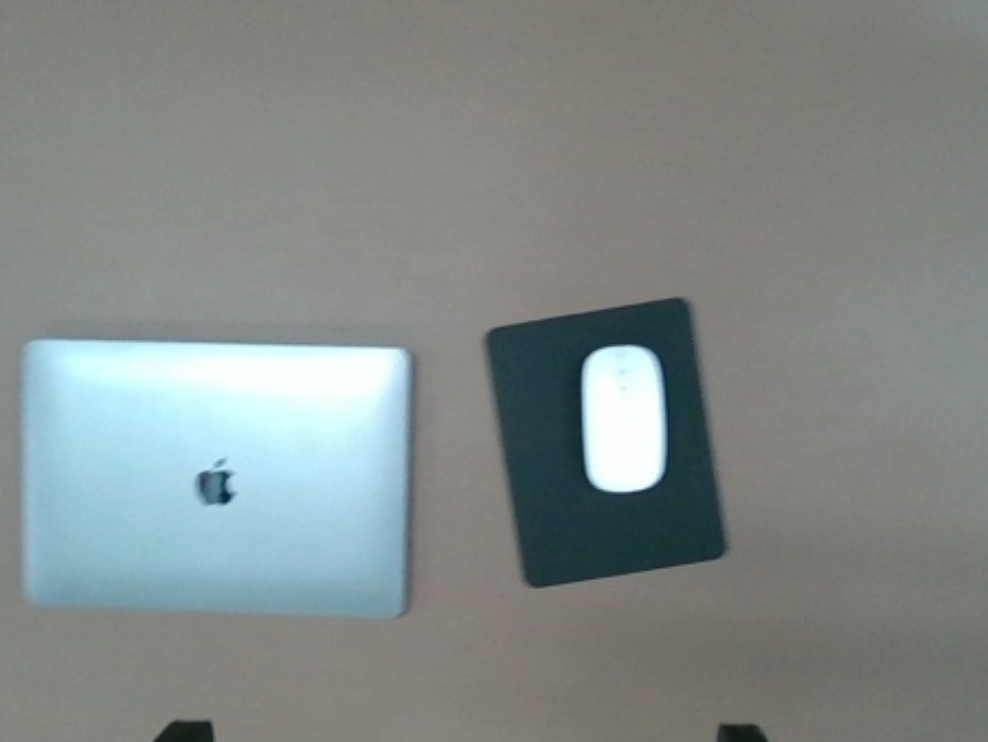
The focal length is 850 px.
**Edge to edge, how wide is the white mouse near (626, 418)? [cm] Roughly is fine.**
6 centimeters.

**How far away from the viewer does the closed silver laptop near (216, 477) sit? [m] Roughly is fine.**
0.67 meters.

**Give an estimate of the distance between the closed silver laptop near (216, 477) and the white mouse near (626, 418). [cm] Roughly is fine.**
32 centimeters.

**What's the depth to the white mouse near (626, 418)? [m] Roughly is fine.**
0.66 meters.

